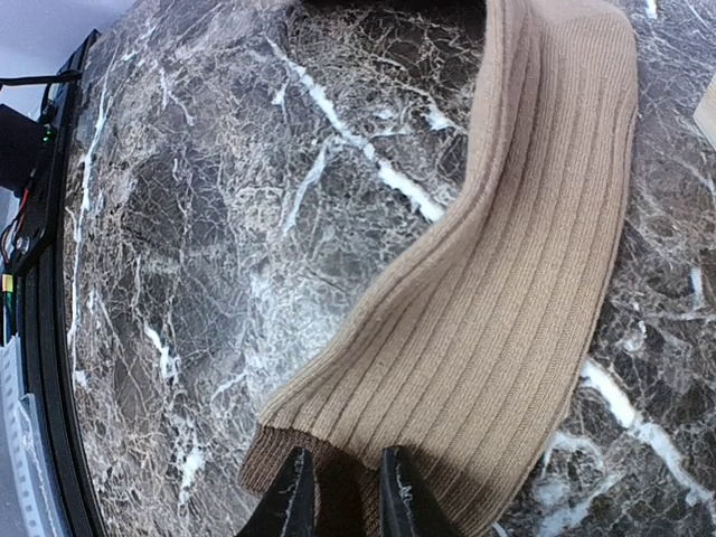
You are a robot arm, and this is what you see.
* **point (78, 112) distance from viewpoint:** 26 centimetres.
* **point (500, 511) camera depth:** 8 centimetres.
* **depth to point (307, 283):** 12 centimetres.
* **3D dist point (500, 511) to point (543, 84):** 12 centimetres.
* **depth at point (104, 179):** 20 centimetres.
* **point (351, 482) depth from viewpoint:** 10 centimetres.
